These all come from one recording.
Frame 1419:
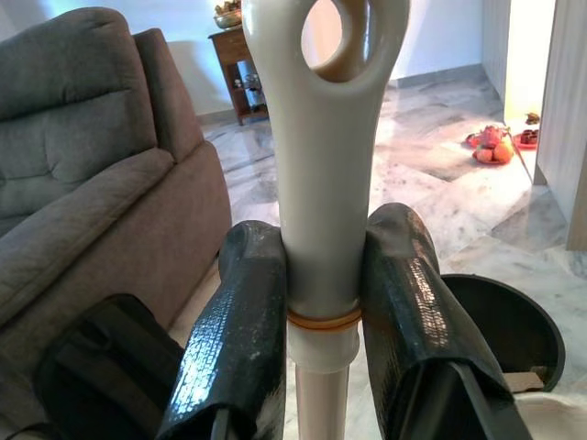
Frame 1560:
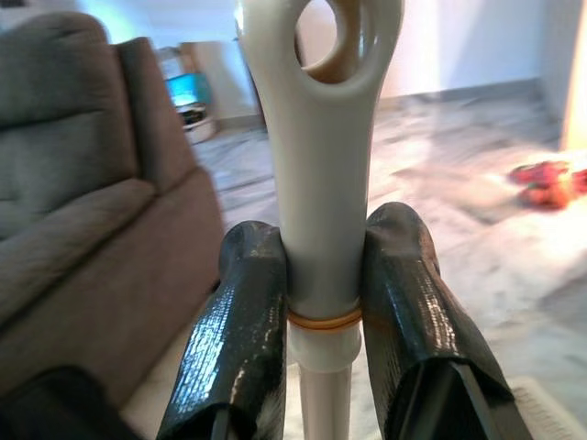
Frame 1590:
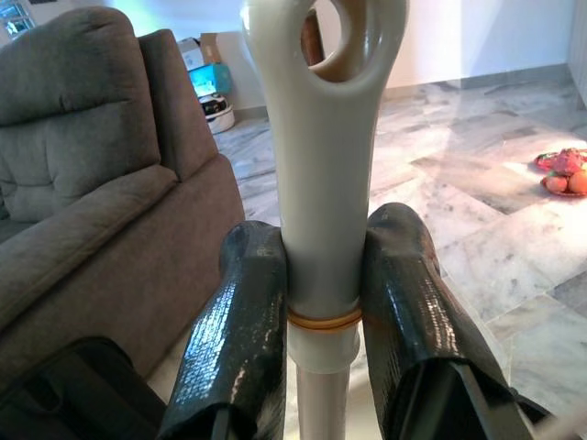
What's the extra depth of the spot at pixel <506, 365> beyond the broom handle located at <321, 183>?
That's about 77.9 centimeters.

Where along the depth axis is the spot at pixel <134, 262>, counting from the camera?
Maybe 88.2 centimeters.

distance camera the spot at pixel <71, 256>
I'd say 79.6 centimeters.

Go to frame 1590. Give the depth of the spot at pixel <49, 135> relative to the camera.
I'd say 100.2 centimeters.

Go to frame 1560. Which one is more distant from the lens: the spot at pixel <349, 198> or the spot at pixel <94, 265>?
The spot at pixel <94, 265> lies farther out.

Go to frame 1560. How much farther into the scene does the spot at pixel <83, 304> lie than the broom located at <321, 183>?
72.2 centimeters, approximately.

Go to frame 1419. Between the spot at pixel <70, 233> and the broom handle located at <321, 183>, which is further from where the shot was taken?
The spot at pixel <70, 233>, I'd say.

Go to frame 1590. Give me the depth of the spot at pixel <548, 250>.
It's 109.9 centimeters away.

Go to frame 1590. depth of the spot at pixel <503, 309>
I'd estimate 97.2 centimeters.

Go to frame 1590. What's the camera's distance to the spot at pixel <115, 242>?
Roughly 85.2 centimeters from the viewpoint.

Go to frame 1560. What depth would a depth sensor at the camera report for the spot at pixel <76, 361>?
The spot at pixel <76, 361> sits about 78.8 centimeters away.

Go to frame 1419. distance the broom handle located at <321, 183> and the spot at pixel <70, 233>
Just about 91.1 centimeters.

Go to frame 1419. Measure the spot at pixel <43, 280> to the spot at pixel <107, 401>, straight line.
It's about 28.9 centimeters.

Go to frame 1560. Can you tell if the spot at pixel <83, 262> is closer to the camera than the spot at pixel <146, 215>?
yes

